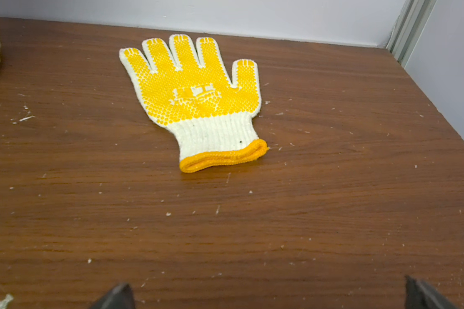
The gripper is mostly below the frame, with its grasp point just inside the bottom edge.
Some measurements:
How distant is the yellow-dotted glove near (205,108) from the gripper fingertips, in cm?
approx. 20.9 cm
